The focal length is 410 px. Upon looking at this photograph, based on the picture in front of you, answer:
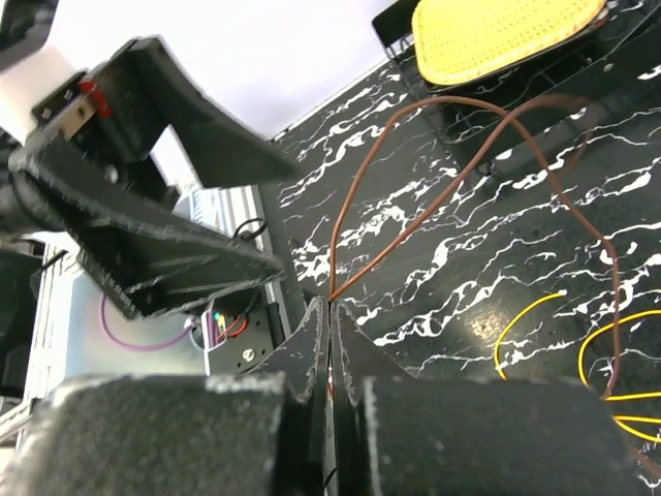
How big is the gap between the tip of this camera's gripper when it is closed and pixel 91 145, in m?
0.160

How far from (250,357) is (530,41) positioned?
47.6 centimetres

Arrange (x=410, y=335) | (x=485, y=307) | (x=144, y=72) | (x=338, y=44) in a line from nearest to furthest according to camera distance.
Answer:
(x=144, y=72)
(x=485, y=307)
(x=410, y=335)
(x=338, y=44)

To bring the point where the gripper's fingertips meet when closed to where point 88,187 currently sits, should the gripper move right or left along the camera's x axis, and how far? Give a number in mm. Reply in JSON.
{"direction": "left", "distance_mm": 98}

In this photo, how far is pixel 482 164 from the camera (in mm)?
441

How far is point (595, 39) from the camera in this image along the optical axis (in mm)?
433

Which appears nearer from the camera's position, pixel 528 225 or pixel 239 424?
pixel 239 424

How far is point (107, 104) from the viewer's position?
0.205 meters

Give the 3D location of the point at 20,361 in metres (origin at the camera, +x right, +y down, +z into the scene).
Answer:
(-1.060, 0.366, 1.347)

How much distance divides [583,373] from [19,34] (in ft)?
1.392

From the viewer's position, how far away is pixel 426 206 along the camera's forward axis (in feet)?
1.537

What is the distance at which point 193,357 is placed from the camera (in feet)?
1.860

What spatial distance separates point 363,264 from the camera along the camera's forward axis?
48.3 centimetres

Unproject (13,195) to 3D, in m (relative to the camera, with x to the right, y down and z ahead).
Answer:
(-0.165, -0.029, 0.206)

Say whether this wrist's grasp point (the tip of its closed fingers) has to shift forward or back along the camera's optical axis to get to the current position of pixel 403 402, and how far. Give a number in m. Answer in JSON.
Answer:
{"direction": "back", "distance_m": 0.112}

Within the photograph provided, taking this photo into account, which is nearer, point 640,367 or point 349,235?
point 640,367

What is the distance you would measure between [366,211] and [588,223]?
0.240 meters

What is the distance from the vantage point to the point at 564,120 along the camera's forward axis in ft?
1.384

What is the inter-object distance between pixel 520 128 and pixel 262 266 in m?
0.306

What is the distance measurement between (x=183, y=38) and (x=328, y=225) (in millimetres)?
332

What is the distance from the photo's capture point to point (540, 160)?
0.417 meters

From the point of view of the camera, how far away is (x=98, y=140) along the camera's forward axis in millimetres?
215

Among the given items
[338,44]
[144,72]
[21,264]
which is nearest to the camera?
[144,72]

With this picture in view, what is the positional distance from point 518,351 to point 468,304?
0.210 feet

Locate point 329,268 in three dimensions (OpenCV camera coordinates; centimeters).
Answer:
(-0.6, 2.0, 50.4)

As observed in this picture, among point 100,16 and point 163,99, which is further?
point 100,16

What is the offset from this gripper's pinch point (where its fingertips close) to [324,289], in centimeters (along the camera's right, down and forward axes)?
(-1.0, 2.7, 34.9)
